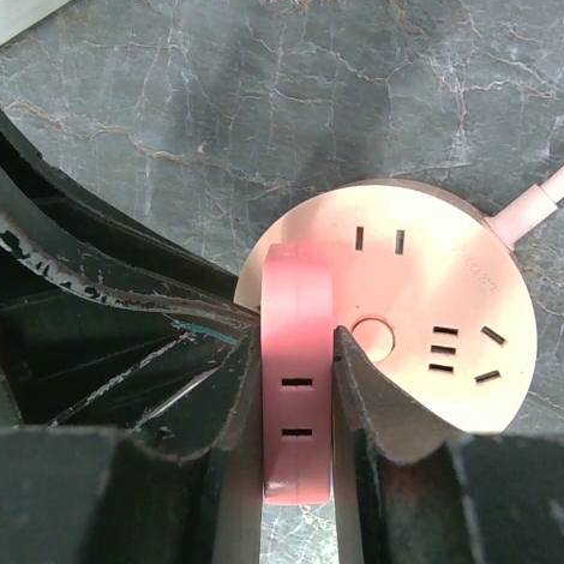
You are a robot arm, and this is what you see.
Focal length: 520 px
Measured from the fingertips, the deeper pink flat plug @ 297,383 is 1in away.
